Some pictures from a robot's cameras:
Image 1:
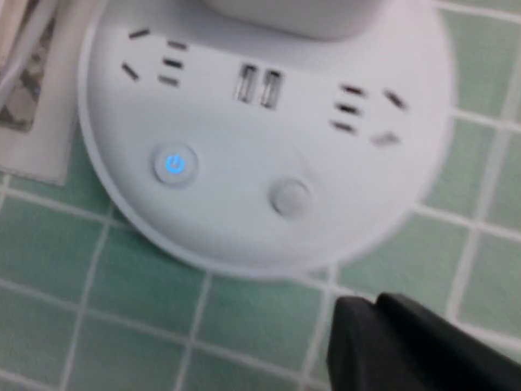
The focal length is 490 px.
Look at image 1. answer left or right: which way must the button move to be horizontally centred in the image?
right
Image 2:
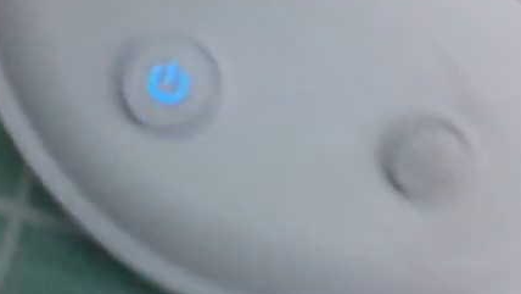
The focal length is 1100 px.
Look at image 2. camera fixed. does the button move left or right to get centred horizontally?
right
